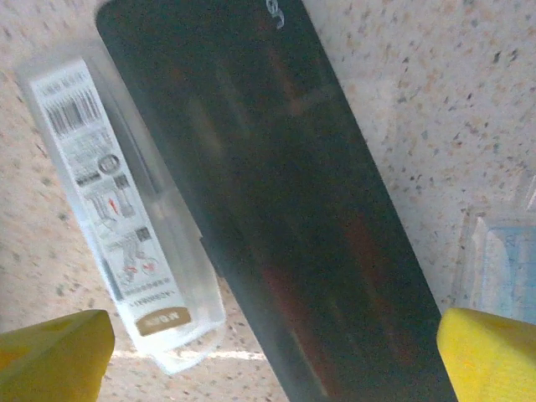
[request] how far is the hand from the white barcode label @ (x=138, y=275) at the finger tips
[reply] 0.067 m
